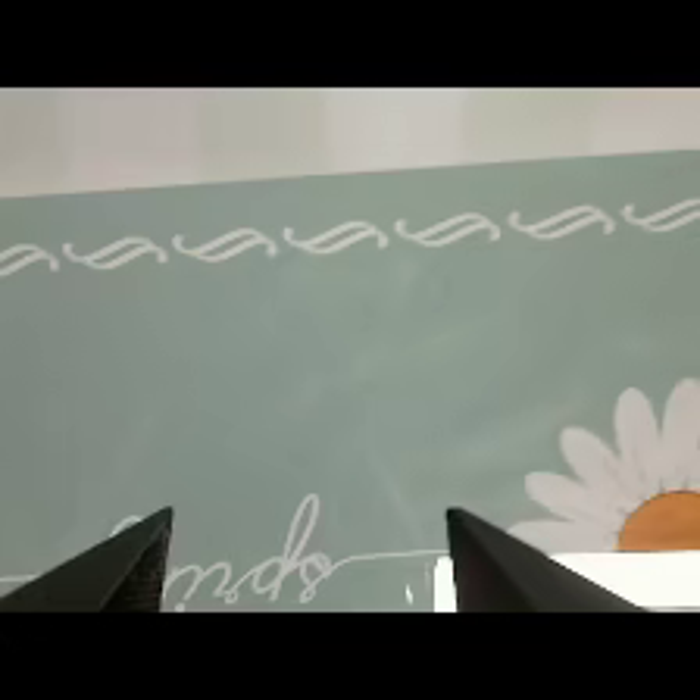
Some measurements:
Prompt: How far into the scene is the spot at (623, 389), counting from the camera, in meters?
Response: 0.259 m

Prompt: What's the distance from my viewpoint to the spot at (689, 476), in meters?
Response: 0.270 m

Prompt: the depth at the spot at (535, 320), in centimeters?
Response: 25.2 cm

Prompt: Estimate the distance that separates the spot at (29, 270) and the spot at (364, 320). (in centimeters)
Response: 11.7 cm

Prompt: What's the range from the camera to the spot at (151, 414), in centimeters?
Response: 26.6 cm

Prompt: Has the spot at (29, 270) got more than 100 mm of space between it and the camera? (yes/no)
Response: yes

